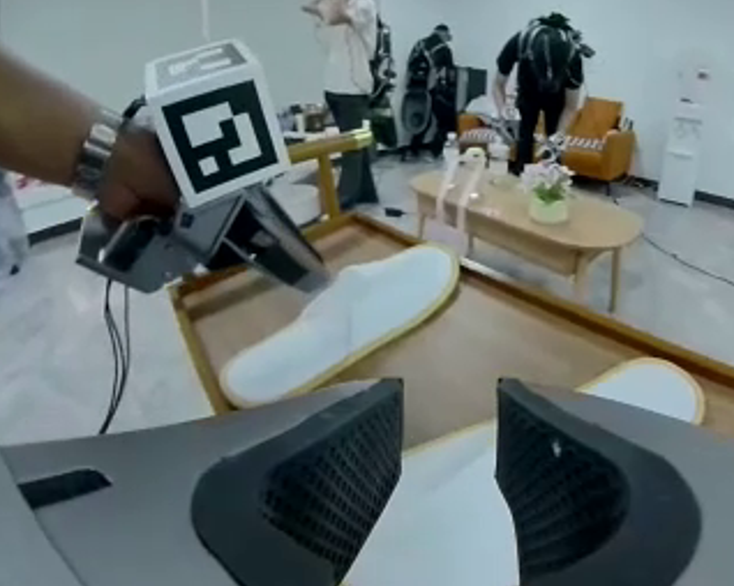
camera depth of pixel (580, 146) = 2.38 m
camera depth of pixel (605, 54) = 2.14 m
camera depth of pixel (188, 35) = 2.37 m
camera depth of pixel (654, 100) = 2.01 m
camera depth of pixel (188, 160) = 0.17 m
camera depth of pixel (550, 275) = 1.53 m
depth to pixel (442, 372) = 0.29 m
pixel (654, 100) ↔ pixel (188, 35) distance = 4.09 m
